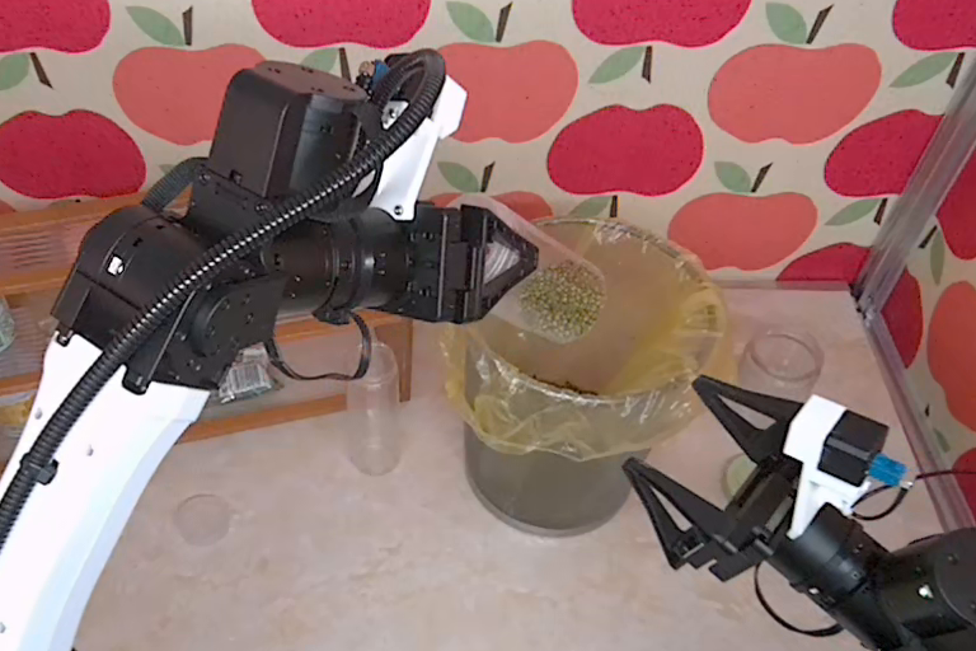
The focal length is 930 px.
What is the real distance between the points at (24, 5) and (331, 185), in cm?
74.3
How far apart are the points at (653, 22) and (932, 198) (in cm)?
43.1
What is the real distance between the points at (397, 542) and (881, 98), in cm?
74.5
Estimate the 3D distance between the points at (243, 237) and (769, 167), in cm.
93.8
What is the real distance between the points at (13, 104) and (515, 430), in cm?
69.3
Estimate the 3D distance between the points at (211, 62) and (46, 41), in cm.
17.9
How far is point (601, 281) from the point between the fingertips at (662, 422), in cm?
10.7
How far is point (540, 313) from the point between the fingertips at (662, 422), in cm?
11.4
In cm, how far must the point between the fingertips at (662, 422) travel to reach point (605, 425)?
14.0
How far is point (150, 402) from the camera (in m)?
0.410
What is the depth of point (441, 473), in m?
1.053
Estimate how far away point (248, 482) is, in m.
1.047
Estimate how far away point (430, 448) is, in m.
1.073
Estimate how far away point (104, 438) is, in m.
0.413
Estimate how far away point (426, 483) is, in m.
1.046
